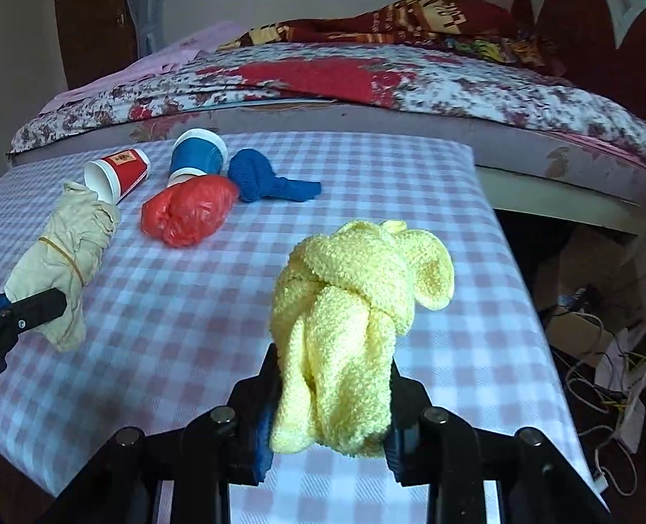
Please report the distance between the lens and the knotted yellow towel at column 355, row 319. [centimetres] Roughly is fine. around 10 centimetres
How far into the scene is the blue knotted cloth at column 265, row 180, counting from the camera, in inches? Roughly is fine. around 13 inches
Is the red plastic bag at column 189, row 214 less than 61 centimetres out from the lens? yes
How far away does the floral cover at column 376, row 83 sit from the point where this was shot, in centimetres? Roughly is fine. around 50 centimetres
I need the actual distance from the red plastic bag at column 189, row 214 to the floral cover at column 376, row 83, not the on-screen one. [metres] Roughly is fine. around 0.42 metres
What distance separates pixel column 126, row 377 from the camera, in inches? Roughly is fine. around 8 inches
